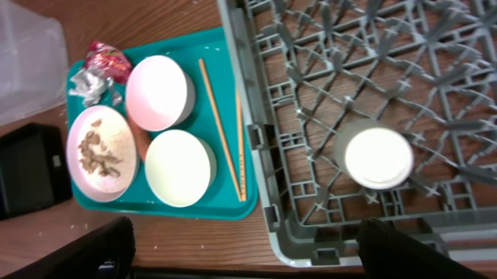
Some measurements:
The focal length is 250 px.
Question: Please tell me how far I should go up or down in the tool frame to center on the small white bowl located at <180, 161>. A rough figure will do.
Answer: Move the gripper 13 cm down.

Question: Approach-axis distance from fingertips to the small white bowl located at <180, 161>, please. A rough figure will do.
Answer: About 28 cm, forward only.

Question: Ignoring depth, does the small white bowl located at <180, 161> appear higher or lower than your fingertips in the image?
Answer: The small white bowl located at <180, 161> is higher in the image.

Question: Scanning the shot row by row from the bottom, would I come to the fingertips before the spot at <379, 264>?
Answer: No.

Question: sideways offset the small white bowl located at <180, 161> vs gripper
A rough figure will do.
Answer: From here, 11 cm to the left.

